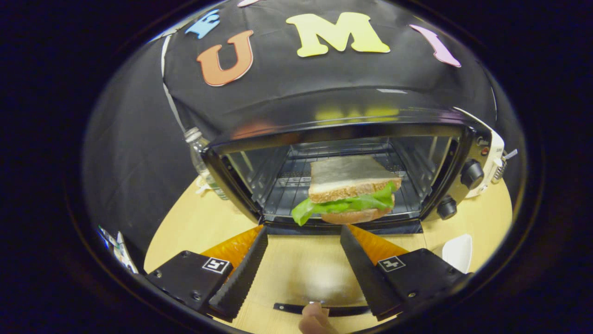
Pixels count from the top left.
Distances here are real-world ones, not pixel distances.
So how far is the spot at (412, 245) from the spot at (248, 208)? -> It's about 0.264 m.
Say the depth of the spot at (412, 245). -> 0.145 m from the camera.
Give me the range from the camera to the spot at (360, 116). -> 0.117 m.
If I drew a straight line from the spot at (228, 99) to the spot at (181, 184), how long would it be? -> About 0.626 m.
